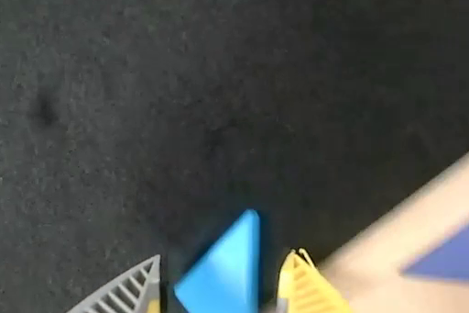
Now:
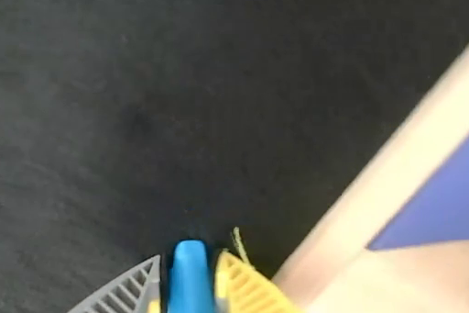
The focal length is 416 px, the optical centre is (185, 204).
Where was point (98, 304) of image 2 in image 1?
on the gripper
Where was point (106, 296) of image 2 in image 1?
on the gripper
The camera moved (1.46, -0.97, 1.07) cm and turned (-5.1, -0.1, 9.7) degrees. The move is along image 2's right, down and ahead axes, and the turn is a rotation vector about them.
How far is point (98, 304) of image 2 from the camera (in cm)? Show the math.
In image 1: it moves with the camera, so can't triangulate
Depth by eye ≈ 10.2 cm
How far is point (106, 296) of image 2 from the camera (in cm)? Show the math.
In image 1: it moves with the camera, so can't triangulate
Depth by eye ≈ 10.5 cm
